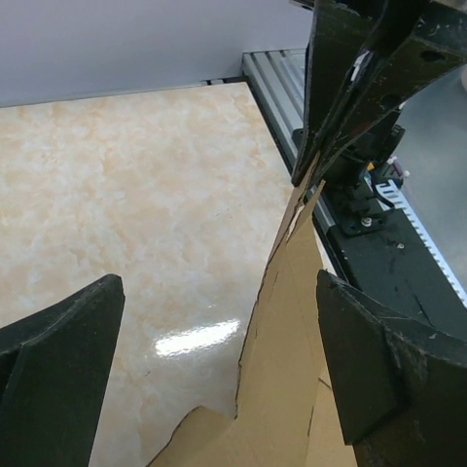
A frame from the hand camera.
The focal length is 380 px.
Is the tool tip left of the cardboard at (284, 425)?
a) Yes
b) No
a
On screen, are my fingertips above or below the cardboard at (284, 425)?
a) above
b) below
a
